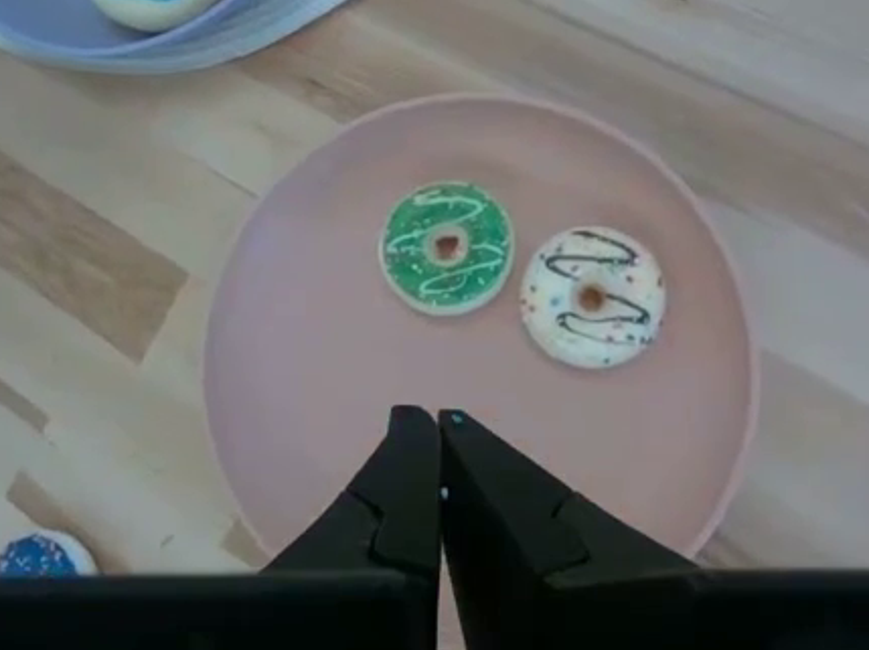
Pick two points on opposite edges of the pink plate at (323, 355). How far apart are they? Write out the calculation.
Actual size ≈ 19.0 cm
Edge pixels: (209, 323), (746, 325)
Apparent size = √((746 - 209)² + (325 - 323)²) = 537 px
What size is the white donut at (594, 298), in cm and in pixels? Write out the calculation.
Actual size ≈ 4.7 cm
Edge pixels: (521, 297), (665, 297)
Apparent size = 665 - 521 = 144 px
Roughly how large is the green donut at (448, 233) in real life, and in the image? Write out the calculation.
Actual size ≈ 4.9 cm
Edge pixels: (379, 249), (513, 249)
Apparent size = 513 - 379 = 134 px
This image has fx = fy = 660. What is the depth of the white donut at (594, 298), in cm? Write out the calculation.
Distance = focal length × actual size / apparent size = 660 × 4.7 / 144 = 21.5 cm
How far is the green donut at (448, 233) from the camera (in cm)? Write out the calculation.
Distance = focal length × actual size / apparent size = 660 × 4.9 / 134 = 24.1 cm
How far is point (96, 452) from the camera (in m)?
0.291
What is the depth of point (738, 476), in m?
0.208
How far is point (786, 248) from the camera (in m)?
0.234
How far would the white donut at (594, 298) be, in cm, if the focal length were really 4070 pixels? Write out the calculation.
Distance = focal length × actual size / apparent size = 4070 × 4.7 / 144 = 132.8 cm
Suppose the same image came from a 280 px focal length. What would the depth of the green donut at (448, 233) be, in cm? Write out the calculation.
Distance = focal length × actual size / apparent size = 280 × 4.9 / 134 = 10.2 cm
